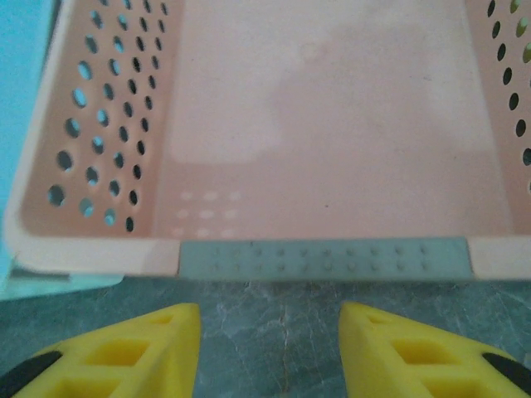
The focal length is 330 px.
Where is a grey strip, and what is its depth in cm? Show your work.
Position in the image: (434, 259)
Edge pixels: (180, 262), (468, 258)
Size in the image = √((468 − 180)² + (262 − 258)²) = 288 px
Real size ≈ 7.9 cm
Depth = focal length × real size ÷ size in the image = 330 × 7.9 ÷ 288 = 9.1 cm
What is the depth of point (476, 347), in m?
0.065
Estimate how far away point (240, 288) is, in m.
0.174
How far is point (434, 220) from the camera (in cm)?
16.5
